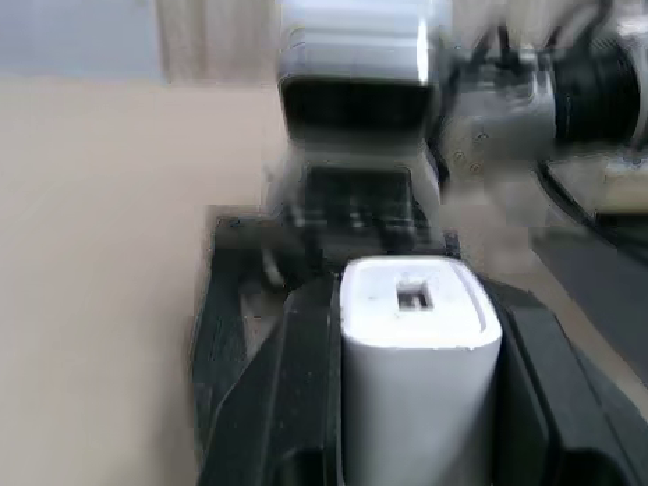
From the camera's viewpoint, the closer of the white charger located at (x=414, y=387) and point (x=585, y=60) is the white charger located at (x=414, y=387).
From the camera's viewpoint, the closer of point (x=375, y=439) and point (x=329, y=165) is point (x=375, y=439).
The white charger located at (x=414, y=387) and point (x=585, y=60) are 9.2 inches apart.
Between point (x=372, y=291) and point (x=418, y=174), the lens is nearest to point (x=372, y=291).
